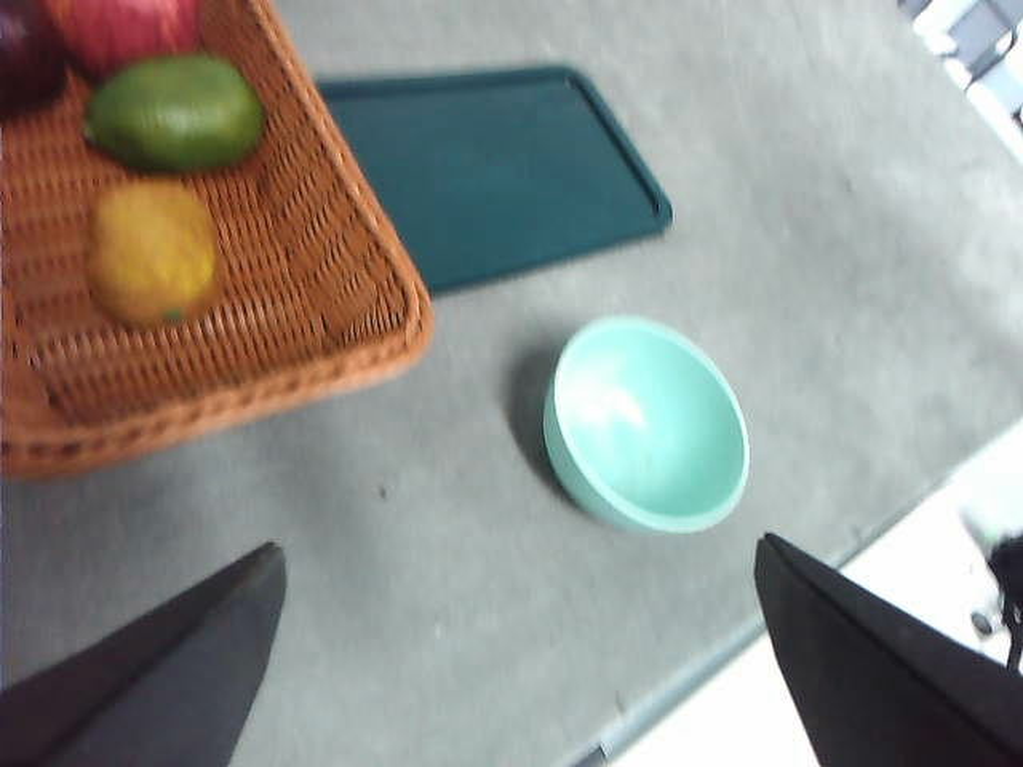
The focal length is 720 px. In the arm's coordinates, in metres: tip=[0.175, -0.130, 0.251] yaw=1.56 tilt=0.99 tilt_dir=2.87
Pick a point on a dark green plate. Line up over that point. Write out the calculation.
Dark green plate: at (502, 171)
Where the gripper would land: (325, 740)
Offset right in the picture ≈ 0.067 m
Offset up in the picture ≈ 0.356 m
Picture right, in the arm's axes = (cos(yaw), sin(yaw)) = (cos(1.56), sin(1.56)) = (0.011, 1.000)
Picture up, in the arm's axes = (-sin(yaw), cos(yaw)) = (-1.000, 0.011)
Move = offset right × picture right + offset up × picture up = 0.067 × (0.011, 1.000) + 0.356 × (-1.000, 0.011) = (-0.355, 0.071) m
New position = tip + move = (0.175, -0.130) + (-0.355, 0.071) = (-0.180, -0.059) m
Distance to move = √((-0.355)² + 0.071²) = 0.362 m
Lined up to begin with (within 0.02 m)? 0.362 ≥ 0.02, so no
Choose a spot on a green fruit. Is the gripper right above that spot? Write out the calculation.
Green fruit: at (176, 112)
Where the gripper would land: (325, 740)
Offset right in the picture ≈ -0.118 m
Offset up in the picture ≈ 0.258 m
Picture right, in the arm's axes = (cos(yaw), sin(yaw)) = (cos(1.56), sin(1.56)) = (0.011, 1.000)
Picture up, in the arm's axes = (-sin(yaw), cos(yaw)) = (-1.000, 0.011)
Move = offset right × picture right + offset up × picture up = -0.118 × (0.011, 1.000) + 0.258 × (-1.000, 0.011) = (-0.259, -0.115) m
New position = tip + move = (0.175, -0.130) + (-0.259, -0.115) = (-0.084, -0.245) m
Distance to move = √((-0.259)² + (-0.115)²) = 0.283 m
Lined up (within 0.02 m)? 0.283 ≥ 0.02, so no
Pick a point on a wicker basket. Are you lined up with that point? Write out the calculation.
Wicker basket: at (322, 312)
Where the gripper would land: (325, 740)
Offset right in the picture ≈ -0.034 m
Offset up in the picture ≈ 0.201 m
Picture right, in the arm's axes = (cos(yaw), sin(yaw)) = (cos(1.56), sin(1.56)) = (0.011, 1.000)
Picture up, in the arm's axes = (-sin(yaw), cos(yaw)) = (-1.000, 0.011)
Move = offset right × picture right + offset up × picture up = -0.034 × (0.011, 1.000) + 0.201 × (-1.000, 0.011) = (-0.201, -0.032) m
New position = tip + move = (0.175, -0.130) + (-0.201, -0.032) = (-0.026, -0.162) m
Distance to move = √((-0.201)² + (-0.032)²) = 0.204 m
Lined up (within 0.02 m)? 0.204 ≥ 0.02, so no
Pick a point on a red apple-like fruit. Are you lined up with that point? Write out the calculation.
Red apple-like fruit: at (107, 32)
Where the gripper would land: (325, 740)
Offset right in the picture ≈ -0.156 m
Offset up in the picture ≈ 0.290 m
Picture right, in the arm's axes = (cos(yaw), sin(yaw)) = (cos(1.56), sin(1.56)) = (0.011, 1.000)
Picture up, in the arm's axes = (-sin(yaw), cos(yaw)) = (-1.000, 0.011)
Move = offset right × picture right + offset up × picture up = -0.156 × (0.011, 1.000) + 0.290 × (-1.000, 0.011) = (-0.292, -0.153) m
New position = tip + move = (0.175, -0.130) + (-0.292, -0.153) = (-0.117, -0.283) m
Distance to move = √((-0.292)² + (-0.153)²) = 0.330 m
Lined up (within 0.02 m)? 0.330 ≥ 0.02, so no
